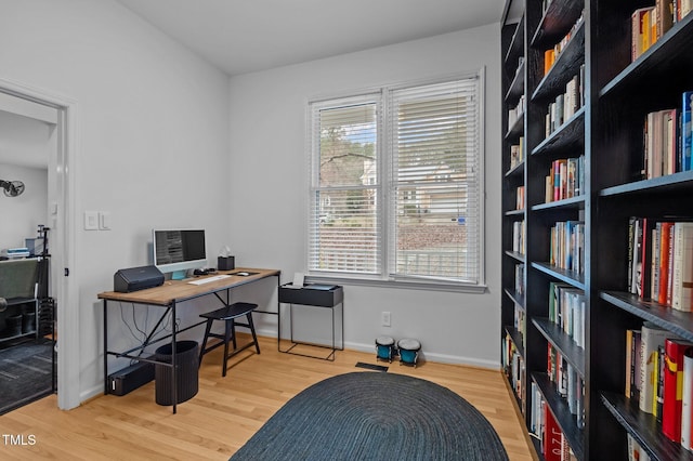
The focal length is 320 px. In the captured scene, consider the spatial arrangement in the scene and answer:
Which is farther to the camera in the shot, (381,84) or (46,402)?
(381,84)

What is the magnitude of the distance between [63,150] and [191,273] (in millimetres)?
1358

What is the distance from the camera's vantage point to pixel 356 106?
305 cm

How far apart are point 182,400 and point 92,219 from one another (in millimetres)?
1401

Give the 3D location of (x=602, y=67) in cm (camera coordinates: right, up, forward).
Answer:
(85, 54, 105)

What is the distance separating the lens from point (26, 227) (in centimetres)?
352

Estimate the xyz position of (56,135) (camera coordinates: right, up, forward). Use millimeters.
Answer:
(-1904, 623, 2074)

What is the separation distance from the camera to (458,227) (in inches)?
108

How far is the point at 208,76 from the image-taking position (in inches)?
127

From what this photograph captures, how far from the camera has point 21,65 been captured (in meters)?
1.83

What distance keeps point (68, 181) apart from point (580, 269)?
294 centimetres

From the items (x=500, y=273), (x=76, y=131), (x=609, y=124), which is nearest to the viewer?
(x=609, y=124)

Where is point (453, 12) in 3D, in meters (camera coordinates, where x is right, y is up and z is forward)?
(0.84, 1.71, 2.48)

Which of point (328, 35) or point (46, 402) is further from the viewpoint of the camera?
point (328, 35)

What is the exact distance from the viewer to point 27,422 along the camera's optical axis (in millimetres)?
1914

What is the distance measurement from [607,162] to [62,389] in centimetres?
316

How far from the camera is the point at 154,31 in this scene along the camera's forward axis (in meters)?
2.65

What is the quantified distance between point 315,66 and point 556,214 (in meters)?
2.57

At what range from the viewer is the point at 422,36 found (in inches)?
109

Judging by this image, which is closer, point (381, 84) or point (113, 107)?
point (113, 107)

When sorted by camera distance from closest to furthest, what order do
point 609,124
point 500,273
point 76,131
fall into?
point 609,124 → point 76,131 → point 500,273

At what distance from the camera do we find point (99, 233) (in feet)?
7.37

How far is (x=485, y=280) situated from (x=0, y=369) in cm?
399
